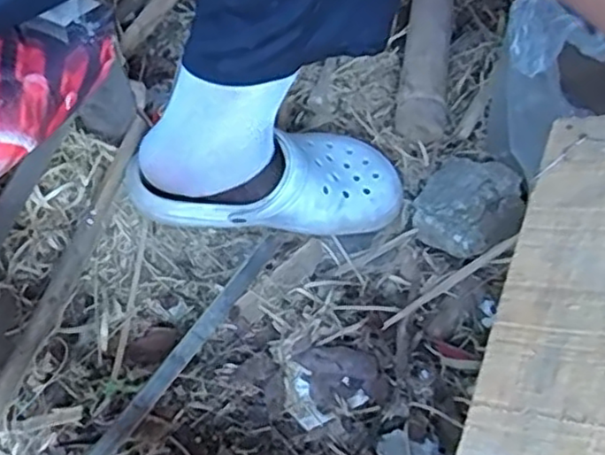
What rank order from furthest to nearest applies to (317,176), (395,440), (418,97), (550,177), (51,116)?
(418,97), (317,176), (395,440), (51,116), (550,177)

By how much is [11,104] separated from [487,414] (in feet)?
1.10

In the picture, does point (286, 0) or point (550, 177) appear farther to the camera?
point (286, 0)

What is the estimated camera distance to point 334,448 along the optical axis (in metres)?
0.60

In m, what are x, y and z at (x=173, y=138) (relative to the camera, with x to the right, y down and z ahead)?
(-0.116, -0.080, 0.617)

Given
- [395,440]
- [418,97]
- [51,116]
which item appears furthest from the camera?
[418,97]

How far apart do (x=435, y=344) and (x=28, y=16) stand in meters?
0.44

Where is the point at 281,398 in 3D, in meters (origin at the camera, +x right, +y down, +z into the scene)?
(-0.019, 0.154, 0.618)

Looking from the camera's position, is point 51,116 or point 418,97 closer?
point 51,116

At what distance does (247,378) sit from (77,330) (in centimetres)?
16.4

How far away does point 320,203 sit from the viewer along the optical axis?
2.192ft

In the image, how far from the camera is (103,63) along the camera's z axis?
0.48 m

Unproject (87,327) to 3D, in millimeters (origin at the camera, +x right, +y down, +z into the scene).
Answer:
(-200, 93, 634)

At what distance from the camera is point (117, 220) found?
68.9 cm

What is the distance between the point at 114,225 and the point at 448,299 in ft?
1.12

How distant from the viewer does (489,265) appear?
693 mm

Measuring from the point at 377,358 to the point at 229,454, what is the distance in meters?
0.15

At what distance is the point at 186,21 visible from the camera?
0.83 m

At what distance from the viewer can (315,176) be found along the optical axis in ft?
2.19

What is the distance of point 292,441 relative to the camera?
601 millimetres

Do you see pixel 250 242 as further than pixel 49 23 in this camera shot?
Yes

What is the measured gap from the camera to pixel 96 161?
70.2 cm

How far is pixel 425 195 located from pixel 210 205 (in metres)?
0.23
